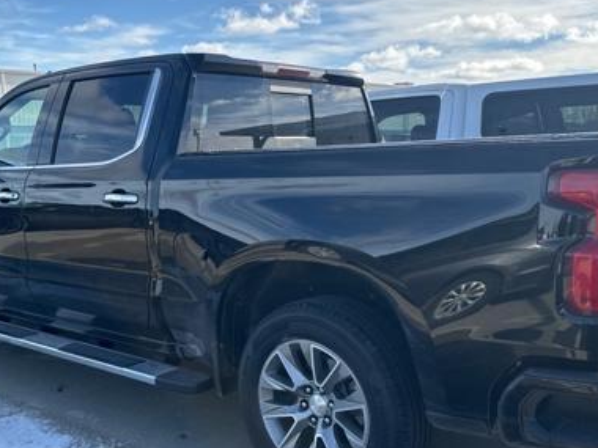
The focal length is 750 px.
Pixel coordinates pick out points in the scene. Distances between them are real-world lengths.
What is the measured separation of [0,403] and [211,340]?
179 cm

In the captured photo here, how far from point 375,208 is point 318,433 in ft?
3.44

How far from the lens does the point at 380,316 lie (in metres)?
3.20

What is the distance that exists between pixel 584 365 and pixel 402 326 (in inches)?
27.7

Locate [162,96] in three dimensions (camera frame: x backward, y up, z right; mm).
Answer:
(-3954, 672, -720)

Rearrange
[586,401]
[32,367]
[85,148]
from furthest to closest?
[32,367] → [85,148] → [586,401]

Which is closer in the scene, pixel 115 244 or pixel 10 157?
pixel 115 244

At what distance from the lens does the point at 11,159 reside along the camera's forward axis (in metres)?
4.76

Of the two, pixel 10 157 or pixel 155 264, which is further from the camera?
pixel 10 157

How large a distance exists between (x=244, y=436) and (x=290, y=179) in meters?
1.65

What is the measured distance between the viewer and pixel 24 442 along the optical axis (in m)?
3.95

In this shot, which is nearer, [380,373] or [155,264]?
[380,373]

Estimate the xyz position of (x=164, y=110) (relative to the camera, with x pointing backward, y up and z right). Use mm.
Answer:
(-3920, 592, -706)

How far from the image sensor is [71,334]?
4461 mm

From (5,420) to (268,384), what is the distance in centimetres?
185

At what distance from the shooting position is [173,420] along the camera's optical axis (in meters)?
4.34

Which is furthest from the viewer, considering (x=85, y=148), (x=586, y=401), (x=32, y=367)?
(x=32, y=367)

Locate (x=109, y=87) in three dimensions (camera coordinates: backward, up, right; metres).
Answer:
(-4.28, 0.78, -1.09)

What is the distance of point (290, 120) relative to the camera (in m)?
4.58

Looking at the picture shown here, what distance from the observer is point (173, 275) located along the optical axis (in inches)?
148

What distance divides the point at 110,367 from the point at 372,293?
5.07 ft

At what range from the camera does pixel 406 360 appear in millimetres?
3108

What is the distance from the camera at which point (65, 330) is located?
4.48 m
